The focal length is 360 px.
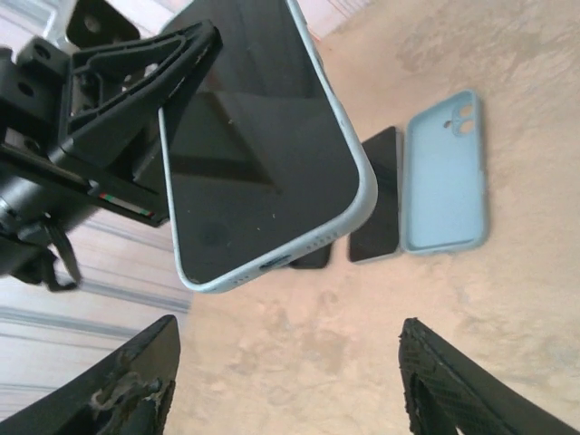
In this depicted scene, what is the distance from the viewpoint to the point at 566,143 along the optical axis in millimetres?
250

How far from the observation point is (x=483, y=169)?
294 millimetres

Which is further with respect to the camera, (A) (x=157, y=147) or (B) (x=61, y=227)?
(B) (x=61, y=227)

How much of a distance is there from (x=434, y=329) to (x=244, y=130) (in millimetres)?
235

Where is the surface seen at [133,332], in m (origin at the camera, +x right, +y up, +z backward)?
(-0.304, -0.231, -0.701)

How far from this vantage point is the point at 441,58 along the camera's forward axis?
378 mm

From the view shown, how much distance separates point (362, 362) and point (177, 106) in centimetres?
27.5

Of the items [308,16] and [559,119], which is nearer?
[559,119]

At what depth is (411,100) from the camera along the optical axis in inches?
15.46

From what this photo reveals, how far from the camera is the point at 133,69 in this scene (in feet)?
0.578

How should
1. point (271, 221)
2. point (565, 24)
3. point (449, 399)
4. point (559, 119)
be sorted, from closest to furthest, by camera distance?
point (449, 399), point (271, 221), point (559, 119), point (565, 24)

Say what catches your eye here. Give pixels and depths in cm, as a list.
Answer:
- loose black phone (374,232): 36.1 cm
- empty blue case (444,172): 32.2 cm

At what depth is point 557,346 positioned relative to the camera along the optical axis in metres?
0.215

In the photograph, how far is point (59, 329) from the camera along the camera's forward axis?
0.631 m

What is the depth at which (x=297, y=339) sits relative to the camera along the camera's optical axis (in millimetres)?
409

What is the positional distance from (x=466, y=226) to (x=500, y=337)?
3.47 inches

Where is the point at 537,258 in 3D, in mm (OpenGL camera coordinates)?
(170, -29, -240)

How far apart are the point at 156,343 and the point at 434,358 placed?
0.200 ft
